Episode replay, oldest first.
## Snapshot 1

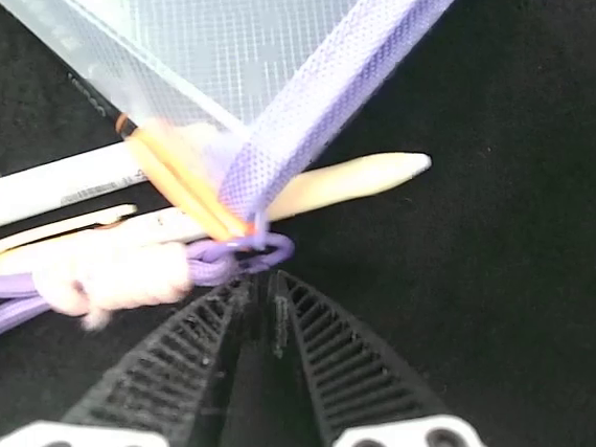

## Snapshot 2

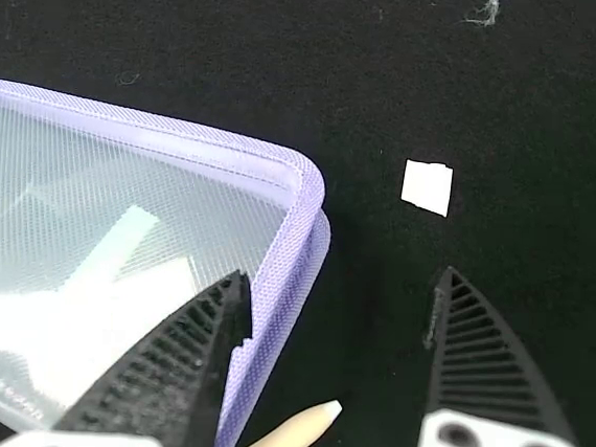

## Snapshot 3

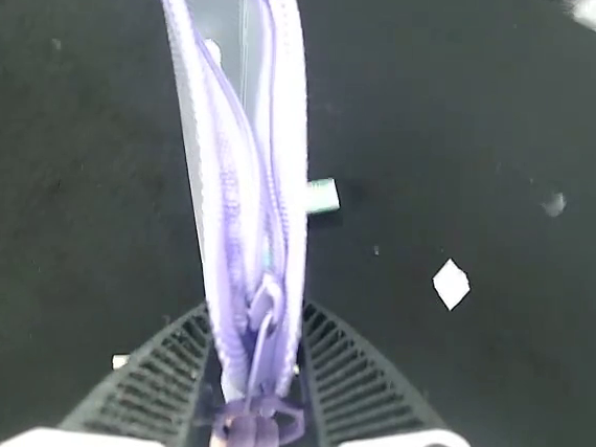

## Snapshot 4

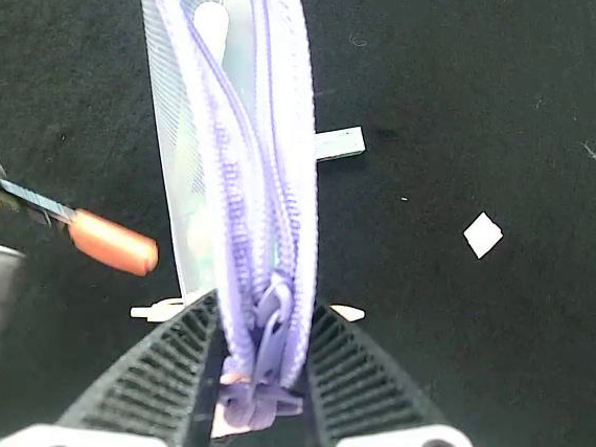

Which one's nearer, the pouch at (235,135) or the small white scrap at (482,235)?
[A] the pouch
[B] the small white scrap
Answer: A
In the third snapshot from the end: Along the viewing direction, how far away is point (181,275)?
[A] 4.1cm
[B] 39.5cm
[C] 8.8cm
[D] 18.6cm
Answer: D
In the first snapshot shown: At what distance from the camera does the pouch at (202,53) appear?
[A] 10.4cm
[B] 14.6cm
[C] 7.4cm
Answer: B
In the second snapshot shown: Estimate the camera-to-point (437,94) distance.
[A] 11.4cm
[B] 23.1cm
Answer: B
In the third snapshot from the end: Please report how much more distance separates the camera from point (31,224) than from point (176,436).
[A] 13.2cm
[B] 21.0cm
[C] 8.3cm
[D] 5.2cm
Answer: A
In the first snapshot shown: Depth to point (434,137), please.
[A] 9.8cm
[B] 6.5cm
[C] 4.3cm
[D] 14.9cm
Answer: D
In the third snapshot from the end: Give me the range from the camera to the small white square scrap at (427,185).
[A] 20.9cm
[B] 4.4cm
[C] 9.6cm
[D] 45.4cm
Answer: A
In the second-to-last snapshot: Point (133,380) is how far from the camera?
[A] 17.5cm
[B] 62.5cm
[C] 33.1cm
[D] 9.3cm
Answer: D
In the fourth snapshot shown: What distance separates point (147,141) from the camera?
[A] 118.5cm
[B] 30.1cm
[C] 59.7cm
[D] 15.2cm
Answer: B
